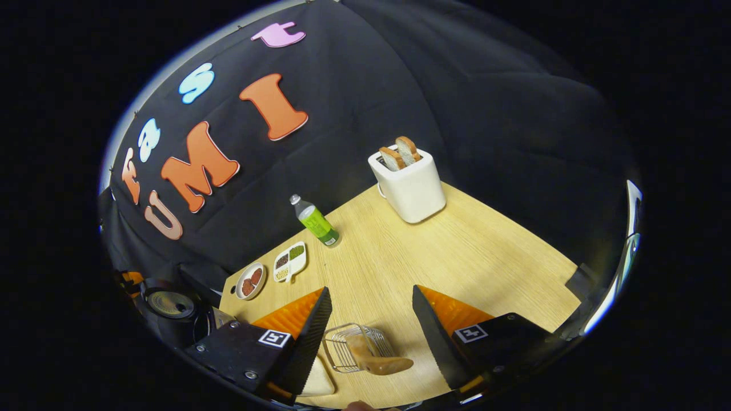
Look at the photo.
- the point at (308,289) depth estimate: 46.0 cm
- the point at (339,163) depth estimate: 70.9 cm
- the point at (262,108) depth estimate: 50.6 cm
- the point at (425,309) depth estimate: 10.7 cm
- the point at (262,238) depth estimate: 76.2 cm
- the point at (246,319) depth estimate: 44.7 cm
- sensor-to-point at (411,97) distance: 63.1 cm
